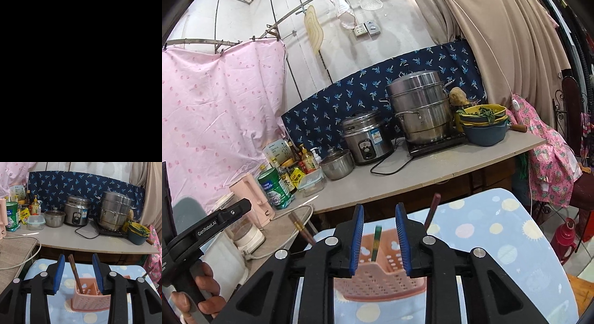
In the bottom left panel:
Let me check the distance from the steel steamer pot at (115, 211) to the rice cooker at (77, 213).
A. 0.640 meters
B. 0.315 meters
B
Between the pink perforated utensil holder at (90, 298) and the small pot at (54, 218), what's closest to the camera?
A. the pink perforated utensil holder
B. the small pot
A
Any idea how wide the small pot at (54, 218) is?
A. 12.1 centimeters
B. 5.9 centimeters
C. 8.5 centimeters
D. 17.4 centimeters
D
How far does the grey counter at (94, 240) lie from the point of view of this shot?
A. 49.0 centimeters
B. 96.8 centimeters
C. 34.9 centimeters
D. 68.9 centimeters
D
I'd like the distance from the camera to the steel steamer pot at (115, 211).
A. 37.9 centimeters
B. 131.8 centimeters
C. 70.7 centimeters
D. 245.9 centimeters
C
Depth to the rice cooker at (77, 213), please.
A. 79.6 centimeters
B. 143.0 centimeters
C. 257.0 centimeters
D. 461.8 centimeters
A
